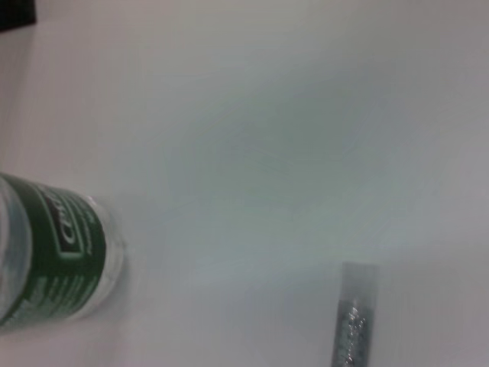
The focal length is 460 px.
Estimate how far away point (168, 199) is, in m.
0.228
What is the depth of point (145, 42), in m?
0.244
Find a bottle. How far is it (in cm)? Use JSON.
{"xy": [53, 257], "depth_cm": 16.0}
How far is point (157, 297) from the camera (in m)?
0.221
